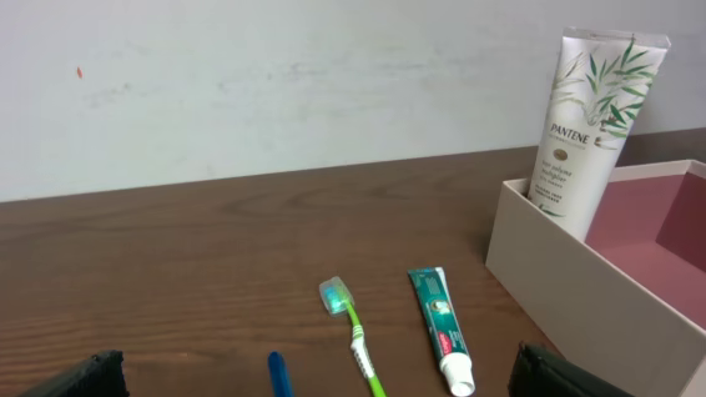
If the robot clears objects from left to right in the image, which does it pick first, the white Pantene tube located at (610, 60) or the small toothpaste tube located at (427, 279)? the small toothpaste tube
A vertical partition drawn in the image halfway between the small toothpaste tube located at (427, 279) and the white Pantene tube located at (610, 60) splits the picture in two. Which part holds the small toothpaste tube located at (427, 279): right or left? left
